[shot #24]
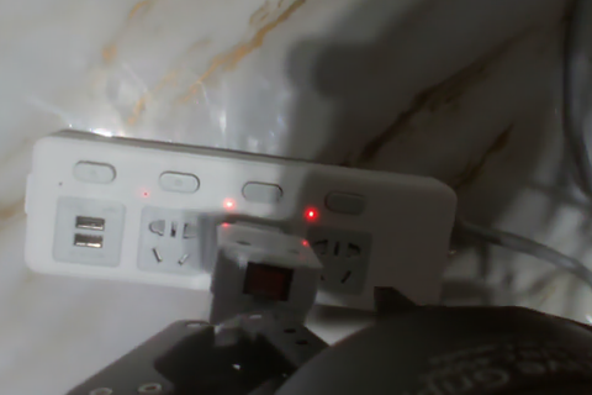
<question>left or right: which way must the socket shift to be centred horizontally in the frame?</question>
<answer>Right</answer>
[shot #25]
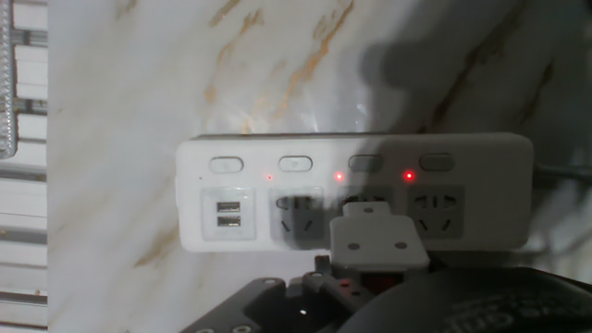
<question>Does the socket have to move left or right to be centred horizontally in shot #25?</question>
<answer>Left</answer>
